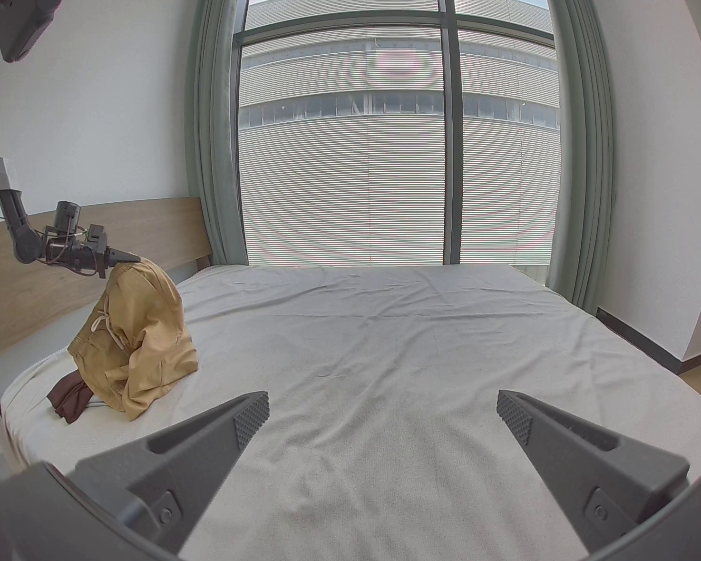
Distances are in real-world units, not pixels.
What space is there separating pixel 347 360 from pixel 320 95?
62.11 inches

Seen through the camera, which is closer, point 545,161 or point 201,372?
point 201,372

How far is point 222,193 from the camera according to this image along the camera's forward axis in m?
1.432

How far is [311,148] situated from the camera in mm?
1451

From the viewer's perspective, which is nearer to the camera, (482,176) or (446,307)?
(446,307)

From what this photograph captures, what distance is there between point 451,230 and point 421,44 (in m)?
1.280

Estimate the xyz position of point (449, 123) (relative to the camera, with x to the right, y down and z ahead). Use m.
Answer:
(0.569, -0.932, 1.224)

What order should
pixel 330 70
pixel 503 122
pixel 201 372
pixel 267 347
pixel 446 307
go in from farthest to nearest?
pixel 330 70 > pixel 503 122 > pixel 446 307 > pixel 267 347 > pixel 201 372

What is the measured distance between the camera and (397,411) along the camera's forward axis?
0.432 metres

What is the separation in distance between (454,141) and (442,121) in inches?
8.78

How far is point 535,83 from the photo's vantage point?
3.353ft

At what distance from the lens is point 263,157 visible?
150.5cm

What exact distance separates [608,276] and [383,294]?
1.522 meters

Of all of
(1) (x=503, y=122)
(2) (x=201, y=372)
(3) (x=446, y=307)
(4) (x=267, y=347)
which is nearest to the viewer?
(2) (x=201, y=372)

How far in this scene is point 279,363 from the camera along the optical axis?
61.5 cm

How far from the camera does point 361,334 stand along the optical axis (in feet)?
2.360

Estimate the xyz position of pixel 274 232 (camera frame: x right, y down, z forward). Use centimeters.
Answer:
(-51.8, -31.6, 162.7)

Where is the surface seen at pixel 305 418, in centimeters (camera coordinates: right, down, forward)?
(-9.1, 26.4, 44.1)

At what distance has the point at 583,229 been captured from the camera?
3.653 feet

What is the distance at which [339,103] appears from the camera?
1348 millimetres

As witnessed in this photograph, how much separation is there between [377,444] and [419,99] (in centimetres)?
172.4

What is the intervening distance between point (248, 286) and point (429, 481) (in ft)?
3.676

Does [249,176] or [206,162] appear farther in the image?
[249,176]
